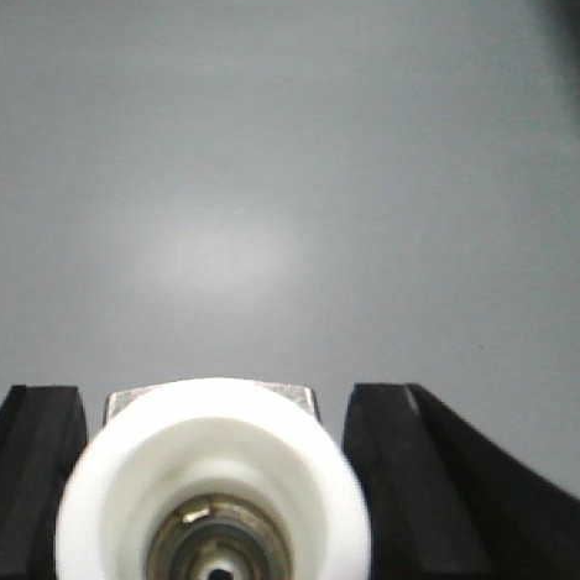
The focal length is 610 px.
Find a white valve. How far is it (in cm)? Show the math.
Location: (212, 480)
Edges: (69, 479), (355, 479)
Size in the image = 355 - 69 = 286 px
Real size ≈ 4.9 cm
Distance = focal length · real size / size in the image = 610 · 4.9 / 286 = 10.5 cm
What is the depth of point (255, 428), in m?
0.105
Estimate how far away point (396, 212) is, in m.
1.401
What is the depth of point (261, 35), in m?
1.676
